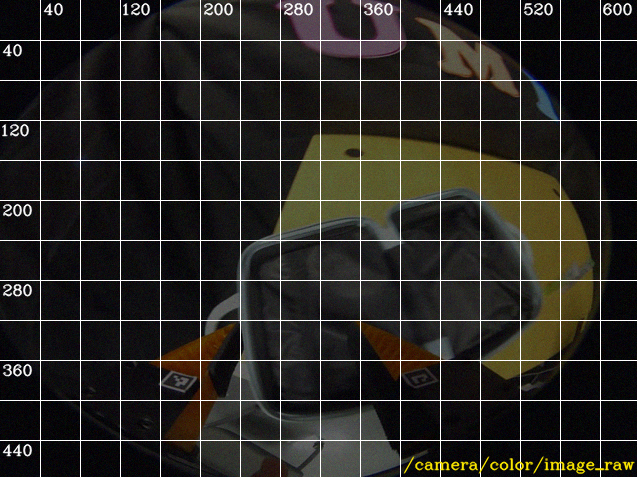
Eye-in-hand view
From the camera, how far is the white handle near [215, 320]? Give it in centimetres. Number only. 24.8
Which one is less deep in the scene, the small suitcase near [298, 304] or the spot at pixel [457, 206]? small suitcase near [298, 304]
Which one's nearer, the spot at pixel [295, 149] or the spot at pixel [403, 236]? spot at pixel [403, 236]
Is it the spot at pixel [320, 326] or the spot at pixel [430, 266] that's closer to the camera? spot at pixel [320, 326]
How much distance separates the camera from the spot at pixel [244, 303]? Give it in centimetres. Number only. 24.7
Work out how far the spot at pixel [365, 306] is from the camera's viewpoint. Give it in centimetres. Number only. 25.8
